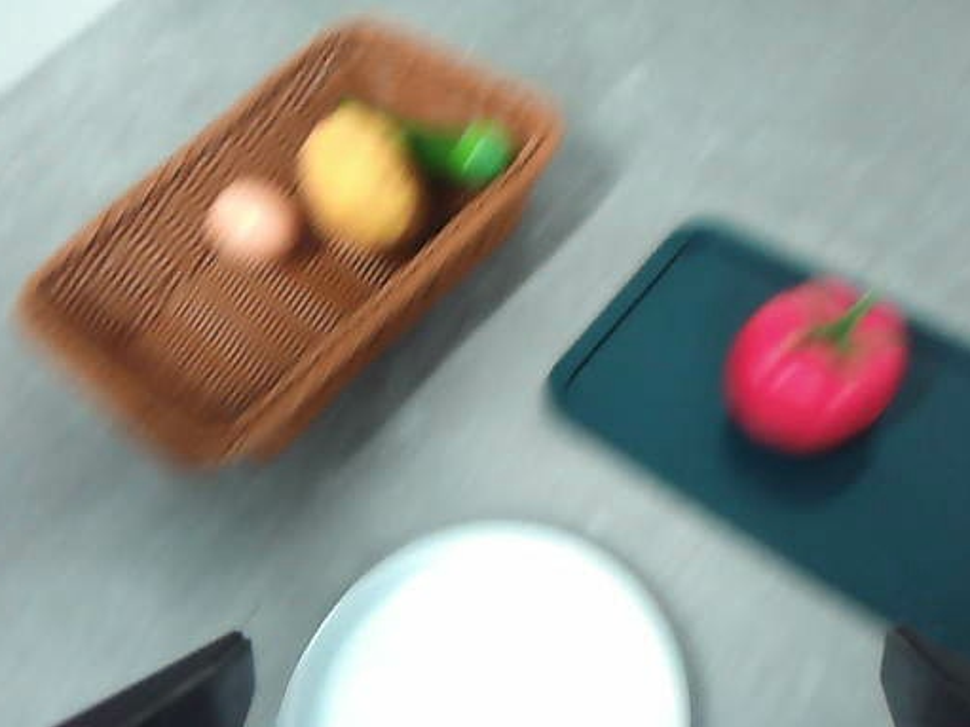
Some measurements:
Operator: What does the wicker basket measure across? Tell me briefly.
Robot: Best guess: 0.175 m.
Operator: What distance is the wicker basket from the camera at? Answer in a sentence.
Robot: I'd estimate 0.515 m.
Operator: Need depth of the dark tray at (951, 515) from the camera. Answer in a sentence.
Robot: I'd say 0.417 m.
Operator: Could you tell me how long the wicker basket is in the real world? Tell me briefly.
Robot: About 0.281 m.
